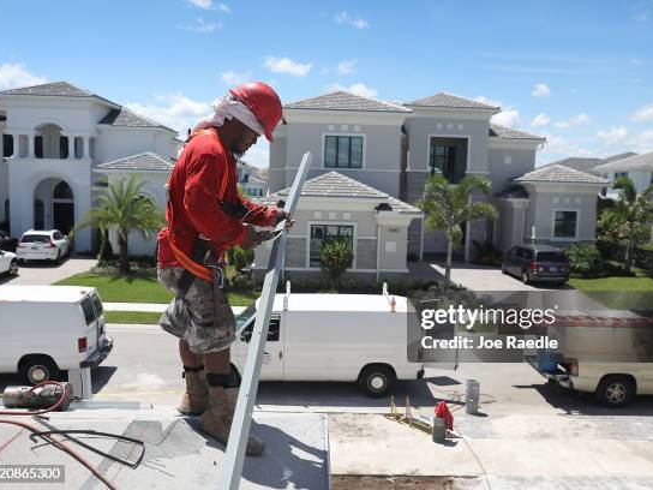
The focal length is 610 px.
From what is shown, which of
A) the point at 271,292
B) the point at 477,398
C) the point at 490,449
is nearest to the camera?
the point at 271,292

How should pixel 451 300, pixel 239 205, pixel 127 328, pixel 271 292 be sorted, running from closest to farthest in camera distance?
1. pixel 271 292
2. pixel 239 205
3. pixel 127 328
4. pixel 451 300

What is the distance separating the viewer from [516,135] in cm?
3307

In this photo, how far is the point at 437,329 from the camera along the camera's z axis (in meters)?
16.6

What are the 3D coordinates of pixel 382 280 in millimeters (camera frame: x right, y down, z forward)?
(2135, 1352, 23221)

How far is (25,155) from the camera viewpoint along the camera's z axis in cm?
3156

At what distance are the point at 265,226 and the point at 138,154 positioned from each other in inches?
1167

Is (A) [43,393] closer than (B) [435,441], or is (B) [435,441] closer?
(A) [43,393]

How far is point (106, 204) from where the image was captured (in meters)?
25.4

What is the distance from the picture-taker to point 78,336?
11.5m

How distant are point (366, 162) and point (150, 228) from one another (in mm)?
9713

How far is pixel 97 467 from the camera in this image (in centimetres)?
338

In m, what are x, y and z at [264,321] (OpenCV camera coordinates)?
(-0.26, 0.32, 2.60)

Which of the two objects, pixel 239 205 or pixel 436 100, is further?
pixel 436 100

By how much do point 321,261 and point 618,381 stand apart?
1263cm

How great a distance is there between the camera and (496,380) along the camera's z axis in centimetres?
1367

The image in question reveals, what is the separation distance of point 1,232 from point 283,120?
50.1 ft

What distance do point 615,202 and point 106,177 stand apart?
2650 centimetres

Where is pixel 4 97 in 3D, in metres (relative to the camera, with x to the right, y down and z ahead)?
(-15.80, -7.21, 30.26)

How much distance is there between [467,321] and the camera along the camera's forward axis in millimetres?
18497

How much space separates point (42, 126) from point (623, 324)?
29.8 m

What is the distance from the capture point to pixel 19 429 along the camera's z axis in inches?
150
